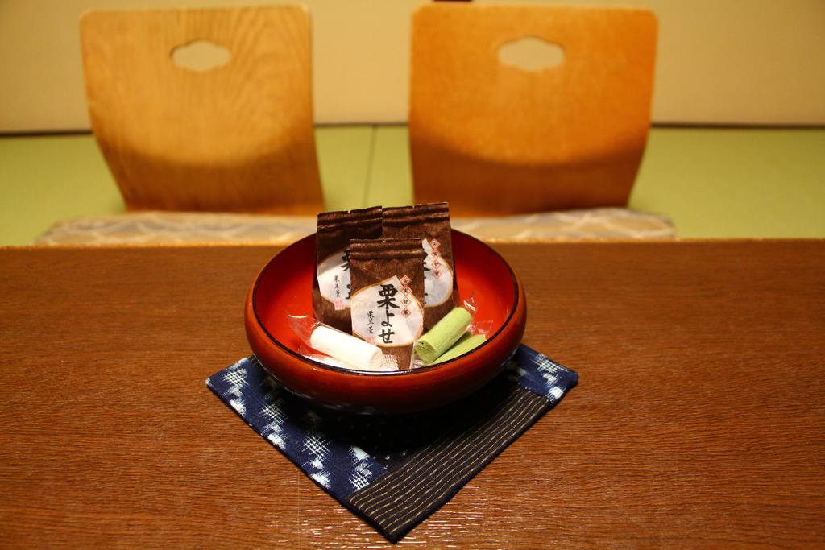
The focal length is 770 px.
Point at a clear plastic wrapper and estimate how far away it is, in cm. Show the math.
Pixel: (338, 346)
Edges: (289, 324), (393, 369)
Size in pixels = √((393 - 289)² + (369 - 324)²) = 113 px
True size ≈ 7.4 cm
Distance from the camera = focal length × true size / size in pixels = 770 × 7.4 / 113 = 50.4 cm
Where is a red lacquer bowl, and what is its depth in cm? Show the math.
Pixel: (398, 384)
Edges: (249, 337), (521, 330)
Size in pixels = √((521 - 249)² + (337 - 330)²) = 272 px
True size ≈ 17.2 cm
Distance from the camera = focal length × true size / size in pixels = 770 × 17.2 / 272 = 48.7 cm
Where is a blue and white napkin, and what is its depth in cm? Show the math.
Pixel: (398, 444)
Edges: (252, 428), (576, 382)
Size in pixels = √((576 - 252)² + (428 - 382)²) = 327 px
True size ≈ 21.3 cm
Distance from the camera = focal length × true size / size in pixels = 770 × 21.3 / 327 = 50.2 cm
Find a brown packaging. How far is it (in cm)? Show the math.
Pixel: (387, 295)
Edges: (383, 240), (401, 369)
Size in pixels = √((401 - 383)² + (369 - 240)²) = 130 px
True size ≈ 8.7 cm
Distance from the camera = focal length × true size / size in pixels = 770 × 8.7 / 130 = 51.5 cm
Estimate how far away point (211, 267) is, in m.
0.666
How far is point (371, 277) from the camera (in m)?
0.511
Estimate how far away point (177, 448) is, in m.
0.489
